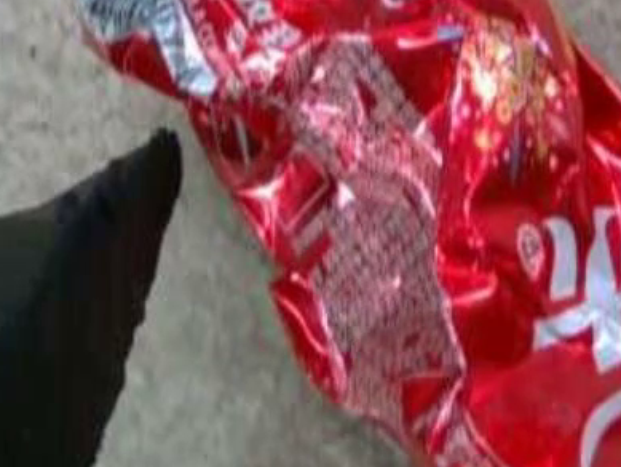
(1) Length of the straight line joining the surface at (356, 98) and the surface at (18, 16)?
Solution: 10.2 cm
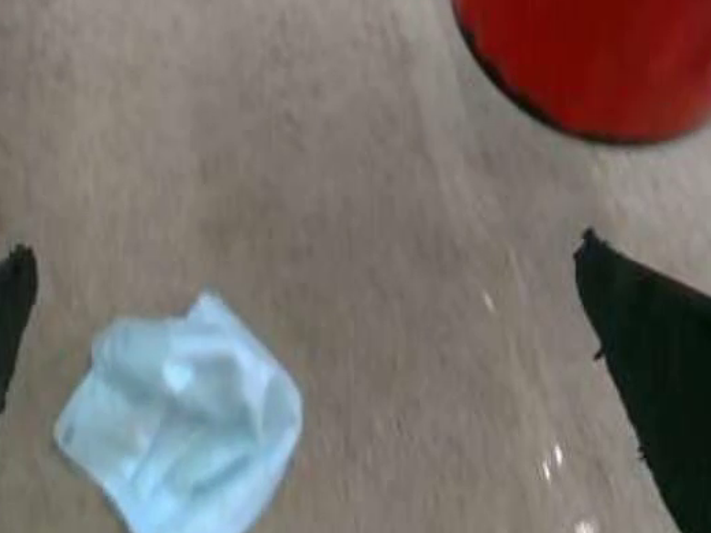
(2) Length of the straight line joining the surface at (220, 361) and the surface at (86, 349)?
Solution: 8.5 cm
